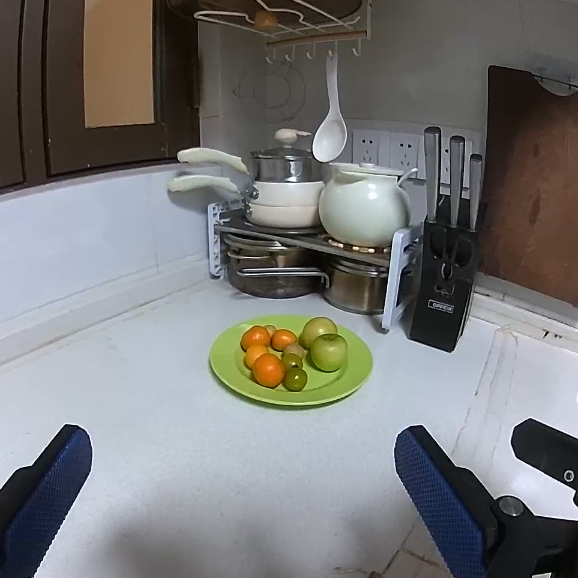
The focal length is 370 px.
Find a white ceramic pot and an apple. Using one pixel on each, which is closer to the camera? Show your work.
White ceramic pot: at (365, 206), depth ≈ 51.5 cm
Apple: at (329, 350), depth ≈ 45.8 cm
Compare the depths: 45.8 < 51.5
Answer: apple
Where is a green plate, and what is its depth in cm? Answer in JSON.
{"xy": [325, 388], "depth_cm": 43.3}
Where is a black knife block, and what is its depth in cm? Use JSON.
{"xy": [449, 258], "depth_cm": 46.3}
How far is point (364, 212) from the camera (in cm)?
51.9
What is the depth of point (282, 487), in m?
0.321
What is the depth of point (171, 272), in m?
0.718
